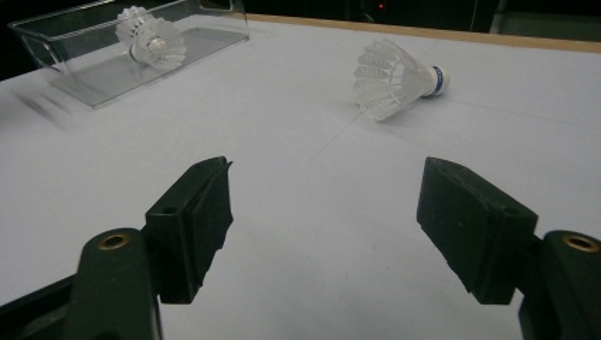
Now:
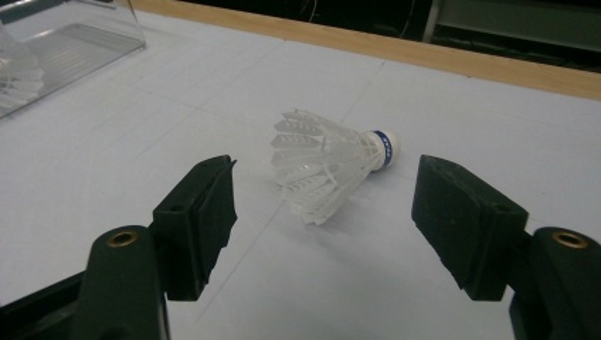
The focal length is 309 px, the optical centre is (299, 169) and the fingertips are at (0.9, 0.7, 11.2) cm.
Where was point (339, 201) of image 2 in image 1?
[401, 112]
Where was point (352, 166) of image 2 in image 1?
[411, 90]
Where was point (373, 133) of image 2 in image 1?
[431, 68]
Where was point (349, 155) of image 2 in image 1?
[410, 82]
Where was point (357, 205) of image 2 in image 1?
[415, 115]
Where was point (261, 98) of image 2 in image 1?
[340, 62]
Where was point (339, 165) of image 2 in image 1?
[402, 90]
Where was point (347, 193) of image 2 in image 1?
[407, 108]
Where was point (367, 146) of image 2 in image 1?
[425, 76]
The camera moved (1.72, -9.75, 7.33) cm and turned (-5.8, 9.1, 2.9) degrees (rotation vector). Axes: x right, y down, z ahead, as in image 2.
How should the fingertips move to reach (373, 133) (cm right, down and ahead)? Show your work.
Same point in image 1: (431, 68)
Lens distortion: small
With the camera's turn undone = (431, 68) rotated by (5.8, -9.1, -2.9) degrees = (374, 33)
Shift in y = 33 - 133 = -100 px
Pixels from centre = 33 - 169 = -136 px
Depth = (focal length * move down - pixels from centre * move ahead) / shift = (309 * (-9.75) - (-136) * 7.33) / (-100) = (-3012.75 - (-996.88)) / (-100) = -2015.87 / (-100) = 20.2 cm
Right of the camera = (x - centre x) * depth / focal length = (373 - 299) * 20.2 / 309 = 4.8 cm
Down from the camera = (y - centre y) * depth / focal length = (133 - 169) * 20.2 / 309 = -2.4 cm
Offset = (right, down, depth) - fingertips = (4.8, -2.4, 20.2) - (0.9, 0.7, 11.2) = (3.9, -3.1, 9.0) cm
Would closing now pinch that exact spot? no
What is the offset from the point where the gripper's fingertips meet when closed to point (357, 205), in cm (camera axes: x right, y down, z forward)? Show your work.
Same point in image 1: (415, 115)
Lens distortion: small
With the camera's turn undone = (415, 115) rotated by (5.8, -9.1, -2.9) degrees = (360, 81)
Shift in y = 81 - 205 = -124 px
Pixels from centre = 81 - 169 = -88 px
Depth = (focal length * move down - pixels from centre * move ahead) / shift = (309 * (-9.75) - (-88) * 7.33) / (-124) = (-3012.75 - (-645.04)) / (-124) = -2367.71 / (-124) = 19.1 cm
Right of the camera = (x - centre x) * depth / focal length = (357 - 299) * 19.1 / 309 = 3.6 cm
Down from the camera = (y - centre y) * depth / focal length = (205 - 169) * 19.1 / 309 = 2.2 cm
Offset = (right, down, depth) - fingertips = (3.6, 2.2, 19.1) - (0.9, 0.7, 11.2) = (2.7, 1.5, 7.9) cm
Would closing now pinch that exact spot? no
